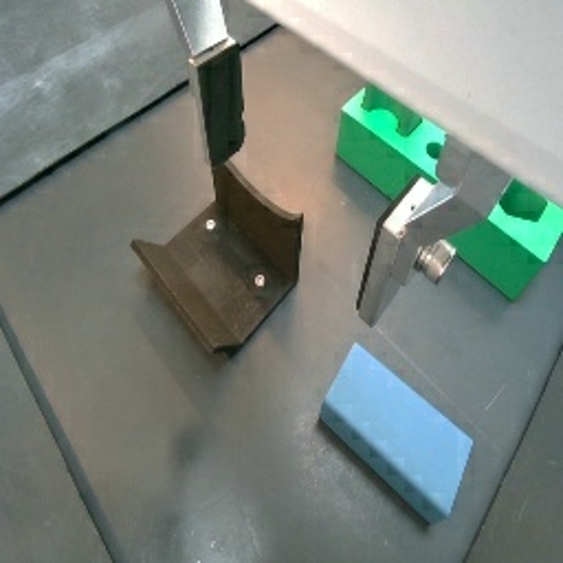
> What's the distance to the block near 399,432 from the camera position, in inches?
9.9 inches.
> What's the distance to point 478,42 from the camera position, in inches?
2.4 inches.
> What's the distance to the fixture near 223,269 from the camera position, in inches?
13.5 inches.
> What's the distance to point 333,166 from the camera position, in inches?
16.5 inches.
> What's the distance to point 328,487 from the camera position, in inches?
10.4 inches.
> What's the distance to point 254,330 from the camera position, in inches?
12.4 inches.
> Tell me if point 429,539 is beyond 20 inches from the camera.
Nope.
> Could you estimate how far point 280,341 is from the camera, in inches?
12.5 inches.
